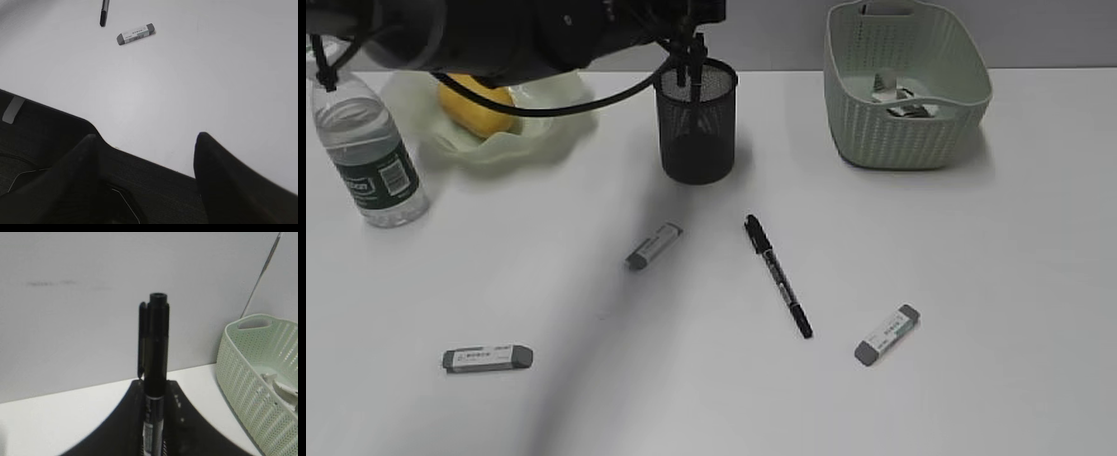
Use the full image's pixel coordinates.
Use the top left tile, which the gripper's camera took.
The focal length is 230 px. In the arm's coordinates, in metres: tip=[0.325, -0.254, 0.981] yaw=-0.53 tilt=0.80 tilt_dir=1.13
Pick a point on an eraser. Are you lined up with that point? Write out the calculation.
Eraser: at (135, 33)
Where the gripper would land if it went straight down: (164, 187)
Gap right in the image ≈ -0.031 m
Gap up in the image ≈ 0.223 m
Image right, in the arm's axes = (cos(yaw), sin(yaw)) = (cos(-0.53), sin(-0.53)) = (0.863, -0.506)
Image up, in the arm's axes = (-sin(yaw), cos(yaw)) = (0.506, 0.863)
Move = gap right × image right + gap up × image up = -0.031 × (0.863, -0.506) + 0.223 × (0.506, 0.863) = (0.086, 0.208) m
New position = tip + move = (0.325, -0.254) + (0.086, 0.208) = (0.411, -0.046) m
Length of the move = √(0.086² + 0.208²) = 0.225 m
Lined up (within 0.02 m)? 0.225 ≥ 0.02, so no
